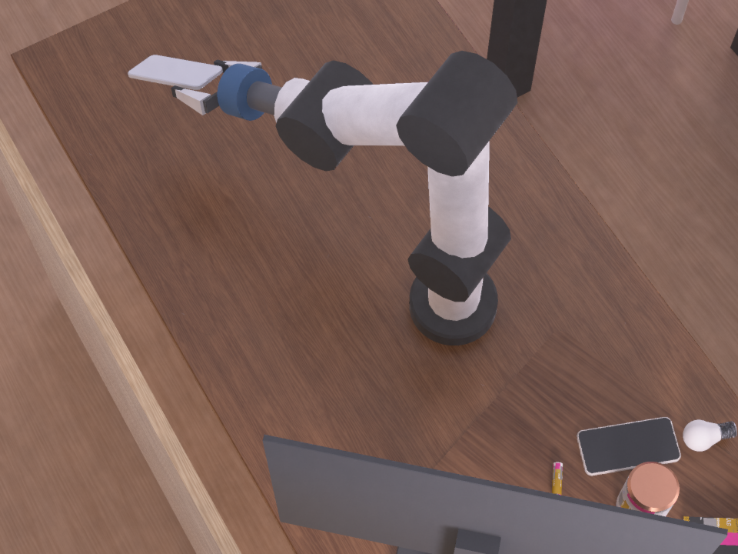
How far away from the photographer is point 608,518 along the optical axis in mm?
1590

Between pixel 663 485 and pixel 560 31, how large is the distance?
1849mm

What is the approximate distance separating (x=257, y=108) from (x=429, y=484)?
67.6cm

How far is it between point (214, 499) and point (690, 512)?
1260 mm

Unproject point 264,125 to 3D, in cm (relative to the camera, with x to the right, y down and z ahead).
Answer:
(-17.9, -26.1, 235.1)

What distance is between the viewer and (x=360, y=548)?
202.2 cm

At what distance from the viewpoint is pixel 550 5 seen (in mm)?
3580

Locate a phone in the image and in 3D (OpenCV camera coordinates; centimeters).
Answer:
(627,445), at (39.3, 25.7, 208.1)

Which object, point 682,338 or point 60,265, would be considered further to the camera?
point 682,338

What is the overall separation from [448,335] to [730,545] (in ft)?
1.71

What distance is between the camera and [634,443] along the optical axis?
2083 millimetres

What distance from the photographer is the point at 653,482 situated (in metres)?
1.95

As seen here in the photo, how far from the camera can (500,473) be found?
6.794ft

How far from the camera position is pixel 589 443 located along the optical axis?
2.08 m

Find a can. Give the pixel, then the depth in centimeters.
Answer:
(649, 489), 194.5 centimeters

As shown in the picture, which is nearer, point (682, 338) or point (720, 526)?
point (720, 526)

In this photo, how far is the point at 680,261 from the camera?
3.25 m

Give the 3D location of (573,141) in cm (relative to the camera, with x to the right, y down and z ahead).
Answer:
(50.8, -33.5, 339.5)

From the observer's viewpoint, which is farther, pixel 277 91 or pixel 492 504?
pixel 277 91
